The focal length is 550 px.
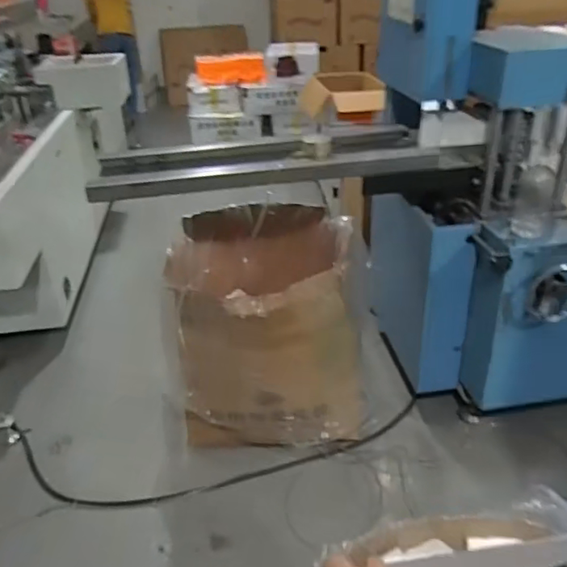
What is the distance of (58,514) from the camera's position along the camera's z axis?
1601 mm

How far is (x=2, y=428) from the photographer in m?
1.989

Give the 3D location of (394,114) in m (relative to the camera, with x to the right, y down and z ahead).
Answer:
(0.397, -0.605, 1.960)

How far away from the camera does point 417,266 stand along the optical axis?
1731 millimetres

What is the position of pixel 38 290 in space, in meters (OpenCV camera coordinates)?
(-1.054, 0.029, 2.376)

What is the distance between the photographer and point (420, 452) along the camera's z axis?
1.699 m

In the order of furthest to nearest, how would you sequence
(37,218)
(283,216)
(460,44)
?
(37,218) → (283,216) → (460,44)

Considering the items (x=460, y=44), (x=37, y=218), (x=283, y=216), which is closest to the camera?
(x=460, y=44)

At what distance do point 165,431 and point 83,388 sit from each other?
64.8 centimetres

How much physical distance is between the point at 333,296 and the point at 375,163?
1.392 ft

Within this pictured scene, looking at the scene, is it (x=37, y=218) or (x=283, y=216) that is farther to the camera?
(x=37, y=218)

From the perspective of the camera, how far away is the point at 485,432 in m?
1.898

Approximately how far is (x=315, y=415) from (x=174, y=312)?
0.549m

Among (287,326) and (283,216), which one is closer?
(287,326)

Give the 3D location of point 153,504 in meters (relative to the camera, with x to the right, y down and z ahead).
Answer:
(-0.395, 0.669, 1.682)

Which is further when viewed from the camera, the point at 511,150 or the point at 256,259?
the point at 256,259

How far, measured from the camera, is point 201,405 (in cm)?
169.1

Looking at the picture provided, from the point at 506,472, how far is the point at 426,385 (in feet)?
1.238

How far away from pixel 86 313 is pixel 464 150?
6.332 feet

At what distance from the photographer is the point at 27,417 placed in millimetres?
2172

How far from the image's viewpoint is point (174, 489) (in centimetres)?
179.5

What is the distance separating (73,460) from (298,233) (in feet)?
3.672

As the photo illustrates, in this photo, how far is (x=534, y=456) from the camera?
5.974 feet
